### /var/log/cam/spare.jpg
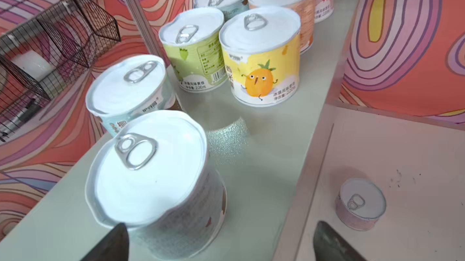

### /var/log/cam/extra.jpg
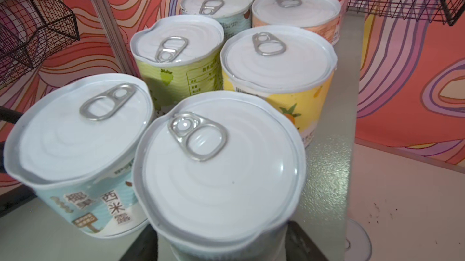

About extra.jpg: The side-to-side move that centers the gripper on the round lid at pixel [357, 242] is ten inches right.
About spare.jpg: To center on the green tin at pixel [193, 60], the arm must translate left.
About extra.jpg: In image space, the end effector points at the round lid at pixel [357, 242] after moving down.
